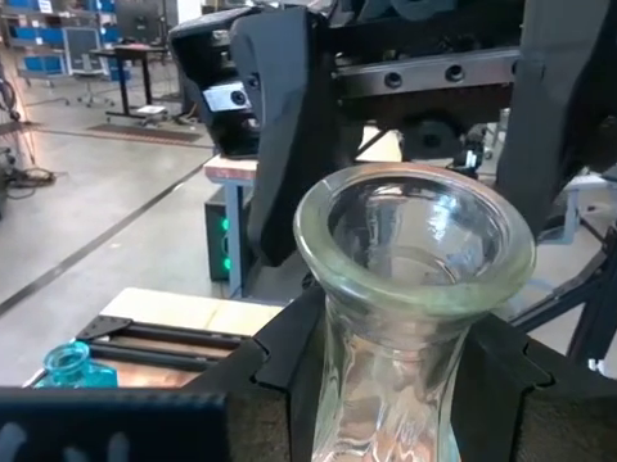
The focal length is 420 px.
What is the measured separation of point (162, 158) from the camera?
4.68 meters

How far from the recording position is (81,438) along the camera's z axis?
36mm

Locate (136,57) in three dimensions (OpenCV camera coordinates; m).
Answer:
(-2.226, -2.279, 5.647)

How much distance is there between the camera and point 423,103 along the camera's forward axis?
0.15 meters

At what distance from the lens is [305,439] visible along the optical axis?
2.98 inches

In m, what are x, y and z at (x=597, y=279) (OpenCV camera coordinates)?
(0.346, 0.058, 0.467)

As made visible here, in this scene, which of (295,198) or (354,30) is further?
(354,30)

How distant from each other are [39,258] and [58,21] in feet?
14.05

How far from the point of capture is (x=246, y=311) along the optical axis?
78.3cm

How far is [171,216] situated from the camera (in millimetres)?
3325

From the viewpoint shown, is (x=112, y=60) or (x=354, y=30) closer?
(x=354, y=30)

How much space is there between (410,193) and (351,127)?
0.07m

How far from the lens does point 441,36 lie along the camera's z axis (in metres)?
0.13

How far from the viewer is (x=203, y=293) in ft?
7.76

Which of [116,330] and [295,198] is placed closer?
[295,198]

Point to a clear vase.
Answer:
[410,276]

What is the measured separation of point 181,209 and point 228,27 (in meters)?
3.44
